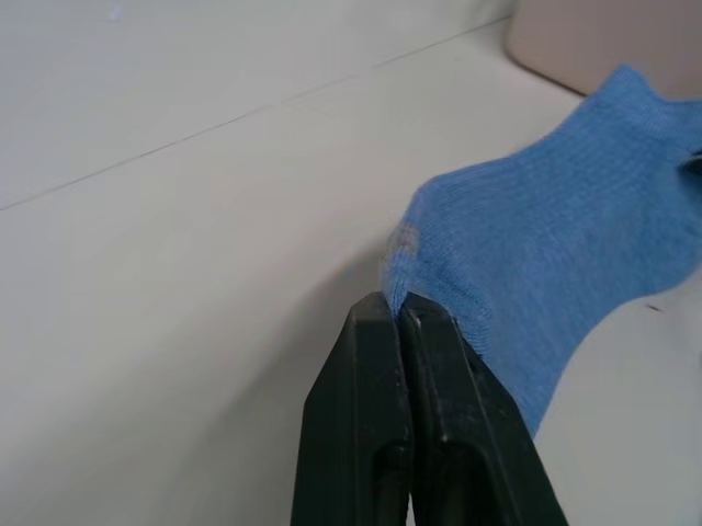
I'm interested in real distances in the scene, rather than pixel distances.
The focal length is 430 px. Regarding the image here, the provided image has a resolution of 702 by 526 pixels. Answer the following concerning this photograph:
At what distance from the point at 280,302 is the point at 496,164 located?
0.323 ft

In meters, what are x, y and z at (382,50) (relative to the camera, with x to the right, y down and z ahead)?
(0.024, -0.166, 0.337)

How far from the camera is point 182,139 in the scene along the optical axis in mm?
229

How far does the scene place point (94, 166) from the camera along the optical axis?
206mm

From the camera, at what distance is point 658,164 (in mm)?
155

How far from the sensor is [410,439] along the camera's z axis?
57mm

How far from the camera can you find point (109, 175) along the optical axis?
8.04 inches

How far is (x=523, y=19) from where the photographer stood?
337mm

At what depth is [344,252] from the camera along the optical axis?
20.0 cm

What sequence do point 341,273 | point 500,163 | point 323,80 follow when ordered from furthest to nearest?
point 323,80
point 341,273
point 500,163

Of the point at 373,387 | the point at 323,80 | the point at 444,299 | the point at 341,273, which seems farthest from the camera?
the point at 323,80

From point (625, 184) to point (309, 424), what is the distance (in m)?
0.151

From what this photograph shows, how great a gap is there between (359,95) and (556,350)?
213 mm

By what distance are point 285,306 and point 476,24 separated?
365 mm

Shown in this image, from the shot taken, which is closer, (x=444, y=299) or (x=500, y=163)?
(x=444, y=299)

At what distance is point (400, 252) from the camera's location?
9.1 centimetres

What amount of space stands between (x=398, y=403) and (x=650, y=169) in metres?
0.150

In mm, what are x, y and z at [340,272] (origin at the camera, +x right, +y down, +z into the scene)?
(-5, 5, 193)

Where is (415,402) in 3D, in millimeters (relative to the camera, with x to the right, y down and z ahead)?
(9, 21, 64)

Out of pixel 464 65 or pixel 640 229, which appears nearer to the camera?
pixel 640 229

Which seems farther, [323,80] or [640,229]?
[323,80]

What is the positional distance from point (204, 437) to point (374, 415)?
0.104 metres

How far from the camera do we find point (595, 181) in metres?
0.153
